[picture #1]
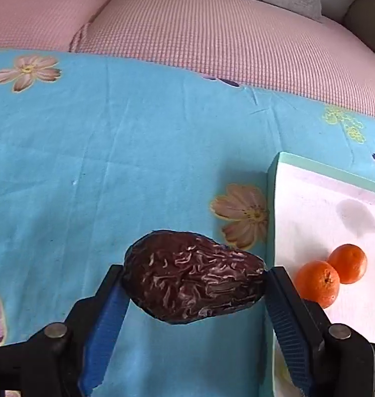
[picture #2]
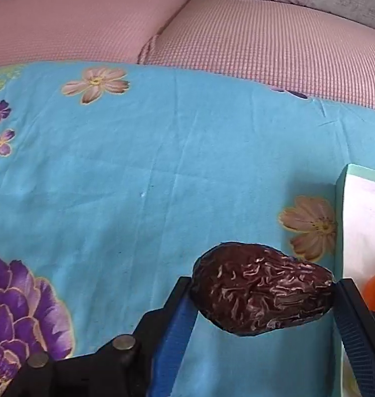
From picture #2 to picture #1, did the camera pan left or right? Right
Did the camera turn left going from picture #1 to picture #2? Yes
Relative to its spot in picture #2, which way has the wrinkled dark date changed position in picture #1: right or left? Left
